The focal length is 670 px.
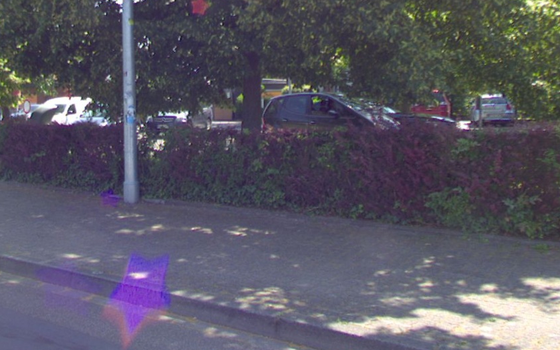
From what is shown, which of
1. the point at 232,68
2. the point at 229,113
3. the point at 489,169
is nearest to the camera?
the point at 489,169

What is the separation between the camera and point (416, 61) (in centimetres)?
761

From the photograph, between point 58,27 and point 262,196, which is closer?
point 262,196

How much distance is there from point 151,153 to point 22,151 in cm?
244

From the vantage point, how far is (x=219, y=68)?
31.2 ft

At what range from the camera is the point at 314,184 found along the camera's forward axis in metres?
8.02

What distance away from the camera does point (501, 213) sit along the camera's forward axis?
7203 mm

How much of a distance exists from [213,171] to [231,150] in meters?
0.37

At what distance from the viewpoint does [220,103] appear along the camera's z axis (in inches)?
529

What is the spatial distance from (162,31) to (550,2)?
5091 millimetres

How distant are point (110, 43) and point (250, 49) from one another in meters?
2.33

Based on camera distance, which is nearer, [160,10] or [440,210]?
[440,210]

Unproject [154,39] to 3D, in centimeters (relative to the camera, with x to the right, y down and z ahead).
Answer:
(-186, -194, 970)

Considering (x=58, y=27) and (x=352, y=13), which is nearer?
(x=352, y=13)

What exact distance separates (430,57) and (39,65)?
6201mm

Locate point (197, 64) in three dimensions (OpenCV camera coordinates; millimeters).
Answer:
(-1297, -1695, 10474)

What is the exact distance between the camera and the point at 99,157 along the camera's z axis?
31.5ft

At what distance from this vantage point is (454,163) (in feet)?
23.7

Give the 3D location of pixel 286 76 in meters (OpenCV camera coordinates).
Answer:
(0.08, -1.38, 9.77)

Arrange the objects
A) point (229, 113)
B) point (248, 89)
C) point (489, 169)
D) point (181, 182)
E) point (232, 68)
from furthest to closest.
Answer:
point (229, 113), point (248, 89), point (232, 68), point (181, 182), point (489, 169)

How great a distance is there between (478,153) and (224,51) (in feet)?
11.8

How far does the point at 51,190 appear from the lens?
9.90 m

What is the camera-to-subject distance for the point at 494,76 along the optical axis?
9504 millimetres
